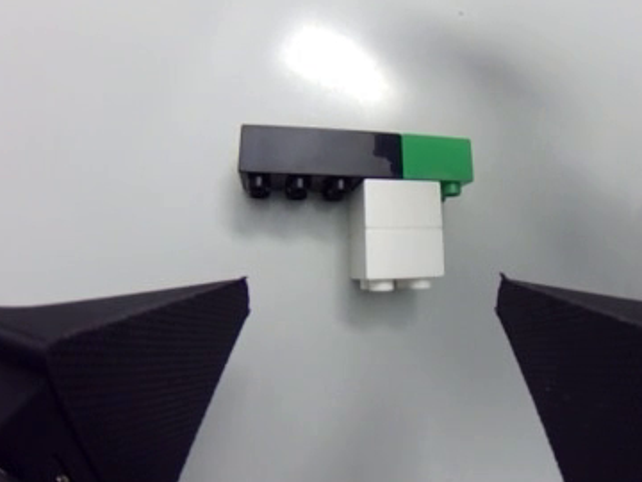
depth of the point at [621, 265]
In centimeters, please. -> approx. 20.1 cm
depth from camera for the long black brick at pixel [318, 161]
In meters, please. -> approx. 0.152 m
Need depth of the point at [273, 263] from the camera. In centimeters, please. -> approx. 17.5 cm
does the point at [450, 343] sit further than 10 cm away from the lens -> yes
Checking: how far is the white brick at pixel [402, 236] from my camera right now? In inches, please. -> approx. 6.0 in
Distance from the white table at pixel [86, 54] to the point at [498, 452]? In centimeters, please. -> approx. 29.9 cm
